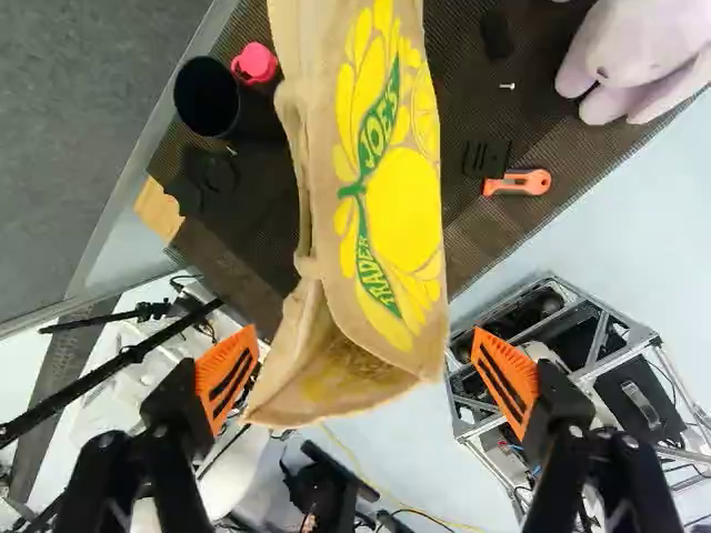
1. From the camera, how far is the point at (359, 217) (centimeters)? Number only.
28.8
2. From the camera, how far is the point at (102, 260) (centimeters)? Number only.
65.5
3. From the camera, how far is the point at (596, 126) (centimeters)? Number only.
39.6
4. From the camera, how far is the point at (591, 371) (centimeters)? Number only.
60.5
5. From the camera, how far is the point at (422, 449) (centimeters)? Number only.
143.3
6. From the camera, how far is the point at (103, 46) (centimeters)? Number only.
33.8
